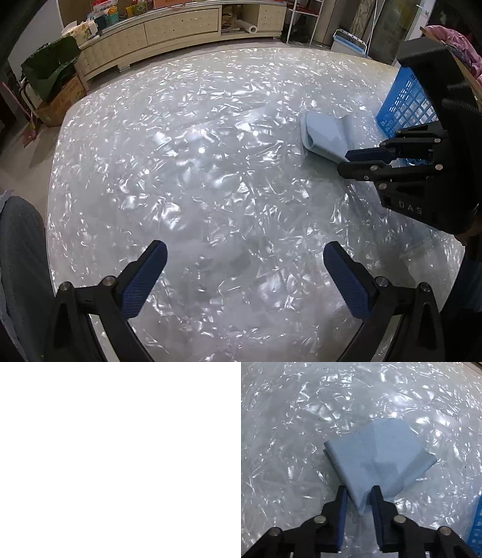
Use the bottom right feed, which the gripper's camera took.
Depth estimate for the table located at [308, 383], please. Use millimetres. 159 mm
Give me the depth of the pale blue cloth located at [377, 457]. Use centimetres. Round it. 13 cm
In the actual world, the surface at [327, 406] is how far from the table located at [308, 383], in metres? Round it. 0.05 m
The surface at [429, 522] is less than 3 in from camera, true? no
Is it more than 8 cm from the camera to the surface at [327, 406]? yes
